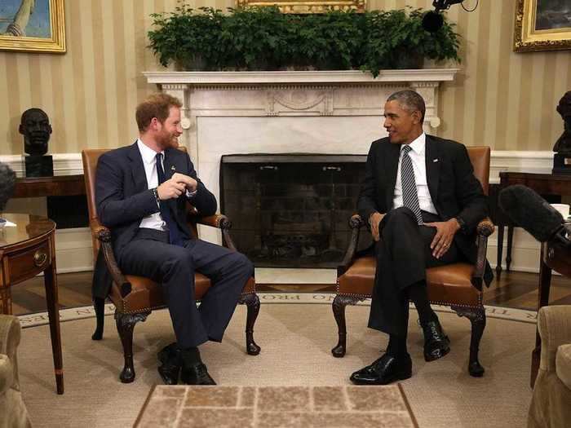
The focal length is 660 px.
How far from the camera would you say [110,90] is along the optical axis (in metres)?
5.67

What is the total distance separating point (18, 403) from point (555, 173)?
4172 mm

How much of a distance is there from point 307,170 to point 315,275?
876 millimetres

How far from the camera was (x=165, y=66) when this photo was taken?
5.54m

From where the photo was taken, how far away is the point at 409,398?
304cm

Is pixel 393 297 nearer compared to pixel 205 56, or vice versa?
pixel 393 297

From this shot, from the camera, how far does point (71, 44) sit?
18.2ft

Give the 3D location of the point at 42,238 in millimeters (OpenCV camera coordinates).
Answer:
(-1022, 103, 2756)

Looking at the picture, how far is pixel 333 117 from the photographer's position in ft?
18.5

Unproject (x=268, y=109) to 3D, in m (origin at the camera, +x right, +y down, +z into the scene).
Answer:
(-0.14, -0.89, 5.59)

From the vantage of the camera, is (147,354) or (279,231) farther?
(279,231)

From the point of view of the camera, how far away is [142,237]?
3371 mm

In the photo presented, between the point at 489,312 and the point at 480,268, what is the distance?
3.98 feet

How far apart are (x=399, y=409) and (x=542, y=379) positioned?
53cm

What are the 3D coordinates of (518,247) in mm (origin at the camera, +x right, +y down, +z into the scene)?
(1976, 284, 5570)

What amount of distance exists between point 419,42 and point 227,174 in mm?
1897

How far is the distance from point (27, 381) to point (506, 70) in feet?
14.4

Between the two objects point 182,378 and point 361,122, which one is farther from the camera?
point 361,122

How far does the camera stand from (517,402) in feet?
9.78

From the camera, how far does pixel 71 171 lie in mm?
5633

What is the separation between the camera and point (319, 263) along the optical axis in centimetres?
559
